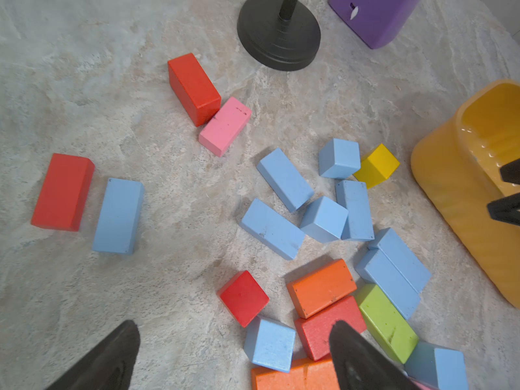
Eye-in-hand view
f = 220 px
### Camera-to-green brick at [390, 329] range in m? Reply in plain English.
Measured from the camera, the green brick at [390, 329] is 0.195 metres away.

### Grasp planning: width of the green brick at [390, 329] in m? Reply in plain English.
A grasp on the green brick at [390, 329] requires a jaw opening of about 0.031 metres.

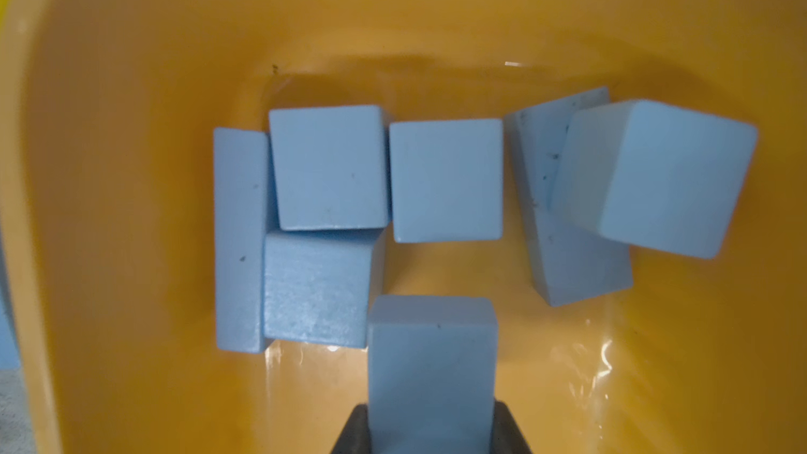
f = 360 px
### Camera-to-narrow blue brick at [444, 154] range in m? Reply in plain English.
Measured from the camera, the narrow blue brick at [444, 154] is 0.095 metres away.

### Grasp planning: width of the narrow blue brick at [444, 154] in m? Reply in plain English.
A grasp on the narrow blue brick at [444, 154] requires a jaw opening of about 0.030 metres.

